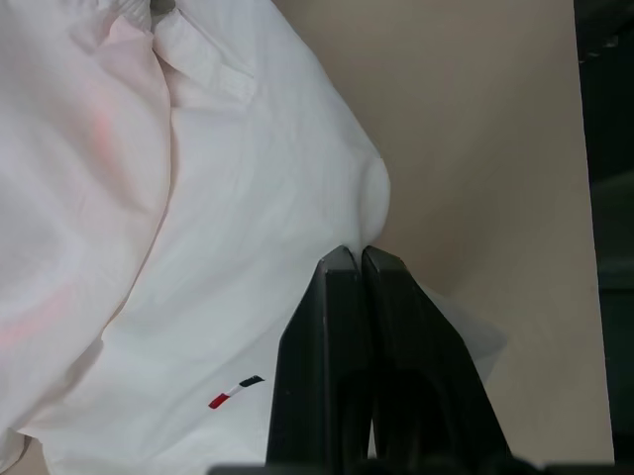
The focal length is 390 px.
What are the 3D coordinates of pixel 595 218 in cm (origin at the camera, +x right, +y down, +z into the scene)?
(11.5, -0.8, 15.8)

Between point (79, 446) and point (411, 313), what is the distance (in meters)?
0.219

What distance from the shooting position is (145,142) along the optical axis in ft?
0.648

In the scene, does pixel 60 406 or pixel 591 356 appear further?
pixel 60 406

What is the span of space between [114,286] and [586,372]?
0.212 meters

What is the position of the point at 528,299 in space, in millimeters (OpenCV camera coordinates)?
(87, 25, 158)

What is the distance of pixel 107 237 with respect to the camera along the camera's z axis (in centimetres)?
19.4

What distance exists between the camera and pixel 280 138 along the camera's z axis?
0.136 m

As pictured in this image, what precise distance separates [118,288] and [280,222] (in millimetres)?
117

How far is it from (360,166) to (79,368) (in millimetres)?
192

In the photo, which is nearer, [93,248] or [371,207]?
[371,207]

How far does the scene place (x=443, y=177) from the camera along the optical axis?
6.82 inches

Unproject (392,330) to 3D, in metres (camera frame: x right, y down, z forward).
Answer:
(0.013, 0.015, 0.065)

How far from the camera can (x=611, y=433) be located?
0.474 ft

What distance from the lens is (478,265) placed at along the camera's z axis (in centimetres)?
16.4

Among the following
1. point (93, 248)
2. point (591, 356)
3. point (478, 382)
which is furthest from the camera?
point (93, 248)

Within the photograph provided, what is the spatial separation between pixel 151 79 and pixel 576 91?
20.2cm

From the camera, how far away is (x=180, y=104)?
0.205 metres

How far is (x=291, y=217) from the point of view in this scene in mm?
117

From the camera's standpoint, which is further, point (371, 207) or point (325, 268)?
point (371, 207)

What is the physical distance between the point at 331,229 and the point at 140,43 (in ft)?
0.569

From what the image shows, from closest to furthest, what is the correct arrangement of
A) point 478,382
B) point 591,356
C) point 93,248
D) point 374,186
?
point 478,382 < point 374,186 < point 591,356 < point 93,248

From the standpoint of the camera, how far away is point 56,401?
210 mm
